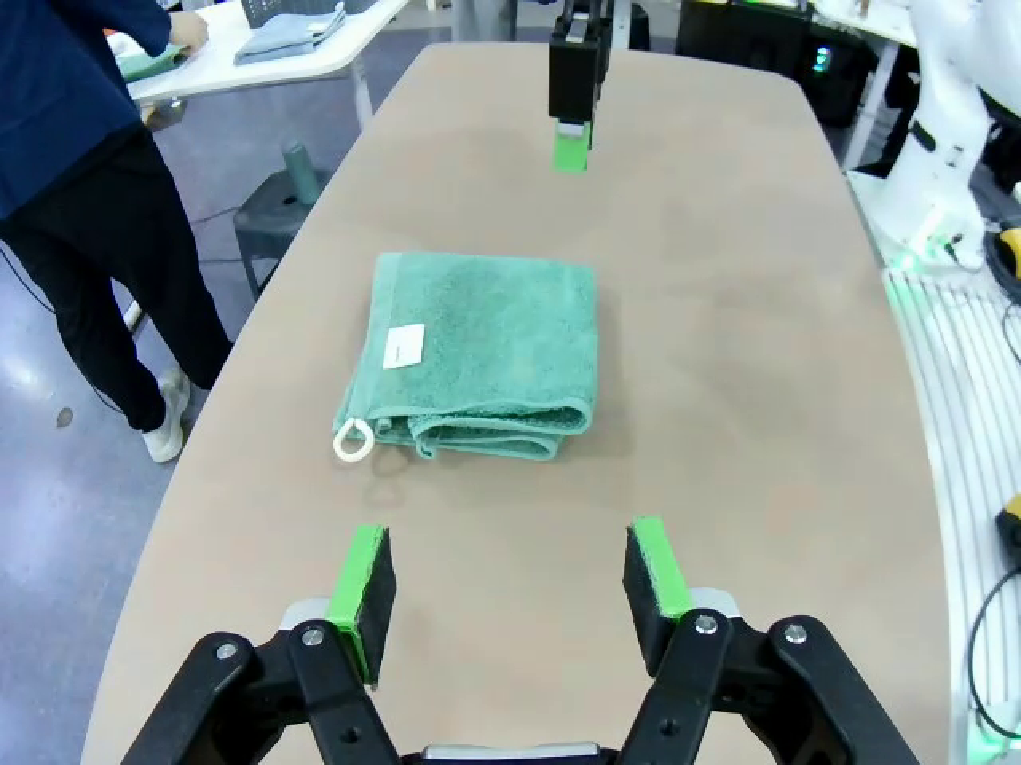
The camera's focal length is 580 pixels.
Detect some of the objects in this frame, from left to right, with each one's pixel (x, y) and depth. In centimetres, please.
1. green towel: [136, 67], 94.4 cm
2. white shoe: [163, 443], 137.5 cm
3. gray stool: [267, 223], 128.2 cm
4. blue folded towel: [283, 35], 90.6 cm
5. green towel: [461, 353], 41.2 cm

